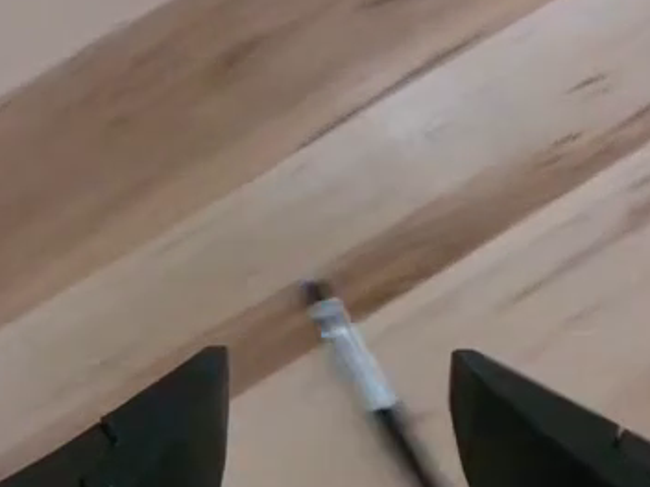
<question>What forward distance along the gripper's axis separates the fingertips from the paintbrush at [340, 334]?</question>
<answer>approximately 42 mm</answer>
